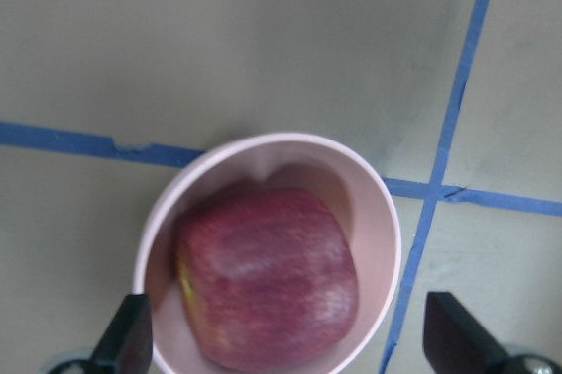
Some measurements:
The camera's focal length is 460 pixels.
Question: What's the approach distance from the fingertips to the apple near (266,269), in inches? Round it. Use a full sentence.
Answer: Projected onto the approach axis, the distance from the fingertips to the apple near (266,269) comes to 1 in.

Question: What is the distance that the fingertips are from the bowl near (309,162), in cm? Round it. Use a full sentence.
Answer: The distance from the fingertips to the bowl near (309,162) is 7 cm.

